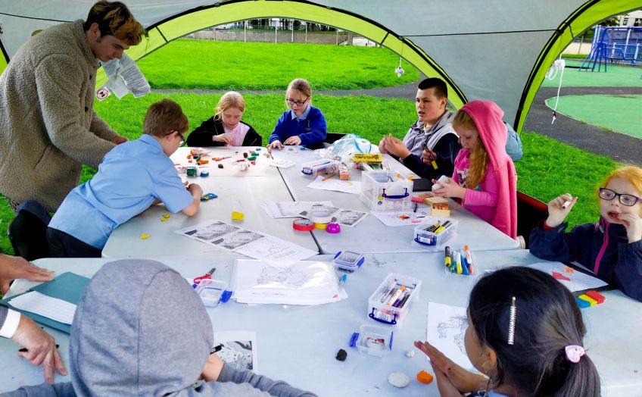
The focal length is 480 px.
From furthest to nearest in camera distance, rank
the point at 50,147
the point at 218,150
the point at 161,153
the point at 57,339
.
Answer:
the point at 218,150
the point at 50,147
the point at 161,153
the point at 57,339

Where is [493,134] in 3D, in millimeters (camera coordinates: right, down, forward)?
(933, -345, 2613)

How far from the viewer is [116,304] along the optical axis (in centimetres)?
88

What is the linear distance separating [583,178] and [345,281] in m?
5.15

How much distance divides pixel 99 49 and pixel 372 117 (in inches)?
246

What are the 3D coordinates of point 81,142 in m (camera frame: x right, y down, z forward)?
(-1.28, -0.30, 2.59)

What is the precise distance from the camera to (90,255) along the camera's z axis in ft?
7.34

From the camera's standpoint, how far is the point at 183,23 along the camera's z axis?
4.67 metres

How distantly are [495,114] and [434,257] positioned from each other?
1.07 metres

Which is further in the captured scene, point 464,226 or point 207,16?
point 207,16

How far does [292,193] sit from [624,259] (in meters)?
1.68

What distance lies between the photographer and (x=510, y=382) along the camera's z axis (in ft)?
3.50

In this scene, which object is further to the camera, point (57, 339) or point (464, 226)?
point (464, 226)

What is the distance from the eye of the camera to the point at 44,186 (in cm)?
276

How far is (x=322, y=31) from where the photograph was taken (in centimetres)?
1955

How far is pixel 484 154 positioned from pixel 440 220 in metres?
0.55

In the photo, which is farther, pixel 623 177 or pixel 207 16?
pixel 207 16

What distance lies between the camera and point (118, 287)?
0.89 metres

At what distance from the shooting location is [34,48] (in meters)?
2.52

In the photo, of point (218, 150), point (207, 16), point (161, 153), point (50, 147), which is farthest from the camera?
point (207, 16)

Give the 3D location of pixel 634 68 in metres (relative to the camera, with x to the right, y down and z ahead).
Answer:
(11.47, -4.76, 17.75)

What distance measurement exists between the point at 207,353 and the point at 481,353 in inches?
24.2

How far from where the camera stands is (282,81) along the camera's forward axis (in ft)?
36.4
